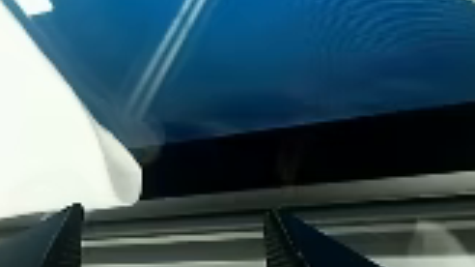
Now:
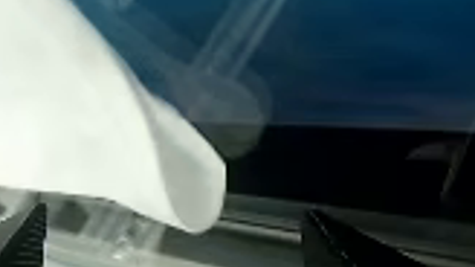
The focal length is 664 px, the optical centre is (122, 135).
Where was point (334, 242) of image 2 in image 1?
on the gripper
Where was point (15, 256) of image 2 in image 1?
on the gripper
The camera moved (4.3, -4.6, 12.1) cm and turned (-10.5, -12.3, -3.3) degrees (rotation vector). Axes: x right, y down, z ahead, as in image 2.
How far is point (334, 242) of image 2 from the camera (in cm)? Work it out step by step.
In image 1: it moves with the camera, so can't triangulate
Depth by eye ≈ 15.5 cm
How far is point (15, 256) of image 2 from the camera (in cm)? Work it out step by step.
In image 1: it moves with the camera, so can't triangulate
Depth by eye ≈ 15.9 cm
